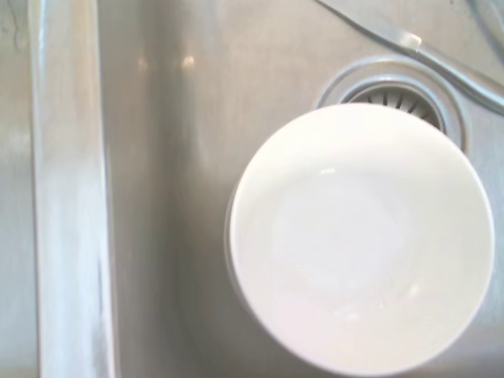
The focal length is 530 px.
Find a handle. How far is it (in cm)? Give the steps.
Position in the image: (481, 88)
Edge pixels: (456, 86), (467, 66)
Size in the image = √((467 - 456)² + (86 - 66)²) = 23 px
True size ≈ 1.8 cm
Distance from the camera = focal length × true size / size in the image = 530 × 1.8 / 23 = 41.5 cm
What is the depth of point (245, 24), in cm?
43.6
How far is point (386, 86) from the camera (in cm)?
43.3
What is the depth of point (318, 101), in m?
0.43
